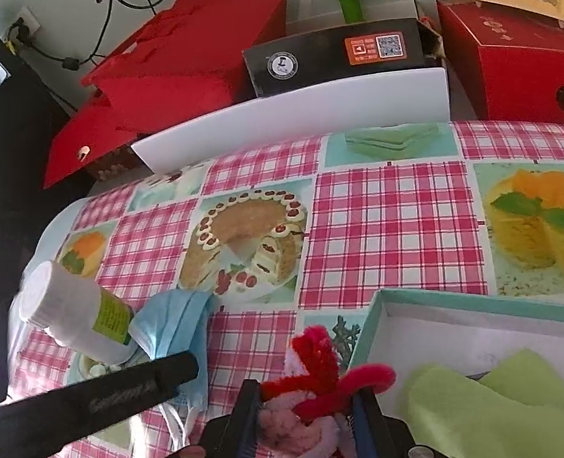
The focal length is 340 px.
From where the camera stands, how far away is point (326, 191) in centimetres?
27.6

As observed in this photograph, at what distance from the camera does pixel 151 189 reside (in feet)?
1.29

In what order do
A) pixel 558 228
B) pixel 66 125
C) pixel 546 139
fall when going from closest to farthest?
pixel 558 228 → pixel 546 139 → pixel 66 125

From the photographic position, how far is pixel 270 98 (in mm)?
357

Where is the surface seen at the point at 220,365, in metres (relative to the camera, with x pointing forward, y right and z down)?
(0.220, -0.043, 0.092)

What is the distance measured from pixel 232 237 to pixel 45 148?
612mm

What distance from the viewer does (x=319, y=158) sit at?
303 mm

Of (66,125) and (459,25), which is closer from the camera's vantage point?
(459,25)

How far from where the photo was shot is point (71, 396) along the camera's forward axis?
88 millimetres

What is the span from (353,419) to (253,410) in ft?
0.11

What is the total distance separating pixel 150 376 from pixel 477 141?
0.29 m

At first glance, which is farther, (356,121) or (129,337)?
(356,121)

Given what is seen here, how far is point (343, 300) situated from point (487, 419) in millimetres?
122

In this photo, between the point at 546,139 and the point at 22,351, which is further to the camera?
the point at 22,351

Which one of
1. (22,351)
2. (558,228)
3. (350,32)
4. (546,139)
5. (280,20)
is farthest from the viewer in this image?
(280,20)

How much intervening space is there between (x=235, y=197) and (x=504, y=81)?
0.31m

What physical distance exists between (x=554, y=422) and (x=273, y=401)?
0.12 m

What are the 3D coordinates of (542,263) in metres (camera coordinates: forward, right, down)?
(0.171, 0.164, 0.013)

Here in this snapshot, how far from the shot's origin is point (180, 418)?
0.664 ft

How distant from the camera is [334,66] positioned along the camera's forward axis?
0.32m

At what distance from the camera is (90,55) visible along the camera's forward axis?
2.082 ft

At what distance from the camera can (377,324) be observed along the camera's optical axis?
6.92 inches

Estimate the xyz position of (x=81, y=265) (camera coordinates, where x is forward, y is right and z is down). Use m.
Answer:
(0.372, -0.248, 0.033)
